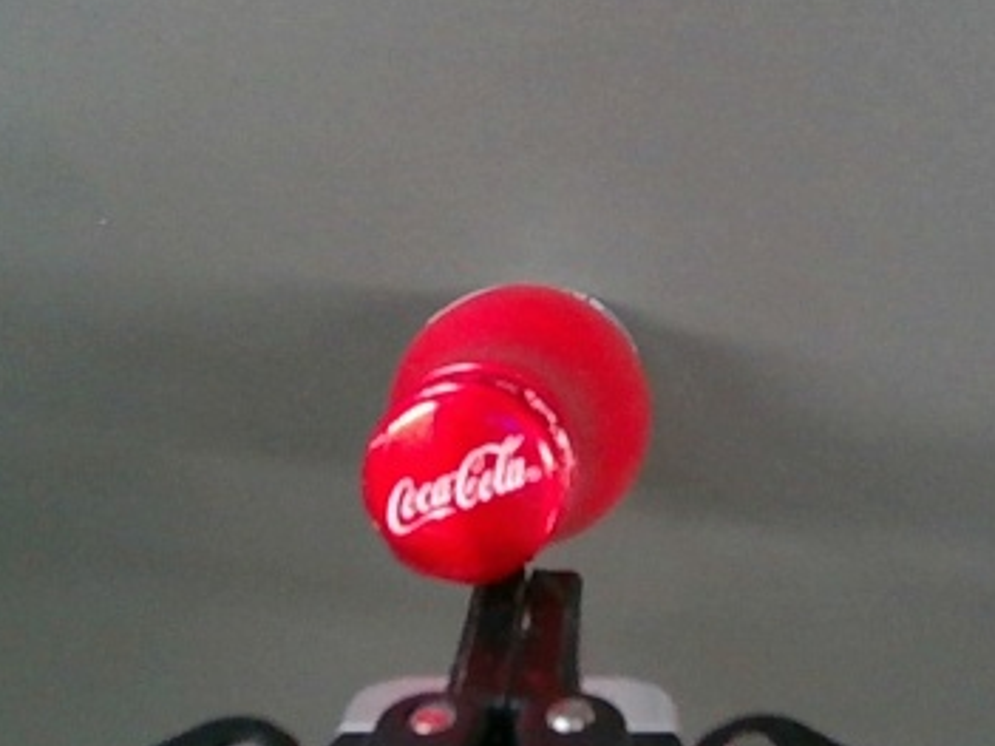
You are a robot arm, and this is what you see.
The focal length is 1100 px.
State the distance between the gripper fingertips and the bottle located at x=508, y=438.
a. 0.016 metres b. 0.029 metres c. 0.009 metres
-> b.
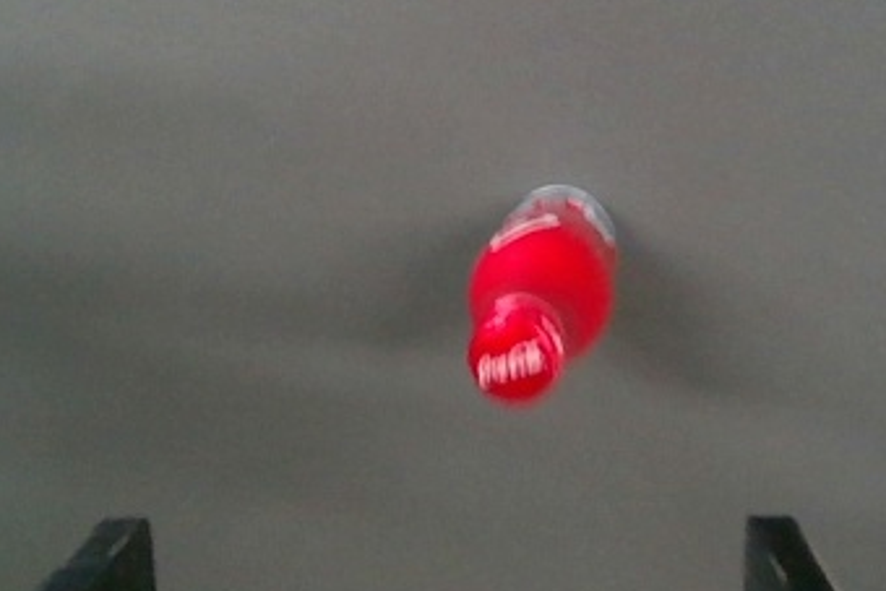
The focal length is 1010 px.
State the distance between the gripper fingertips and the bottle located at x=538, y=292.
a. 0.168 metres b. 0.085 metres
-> a.
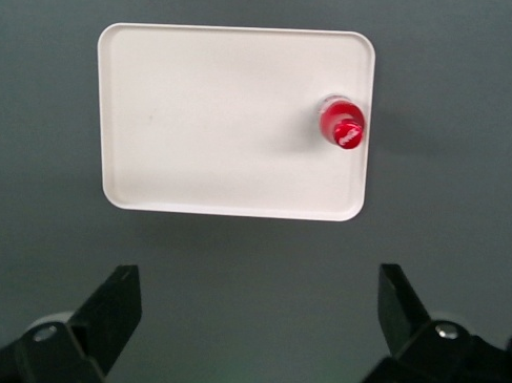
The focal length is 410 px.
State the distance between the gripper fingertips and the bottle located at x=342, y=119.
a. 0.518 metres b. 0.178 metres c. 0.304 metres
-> c.
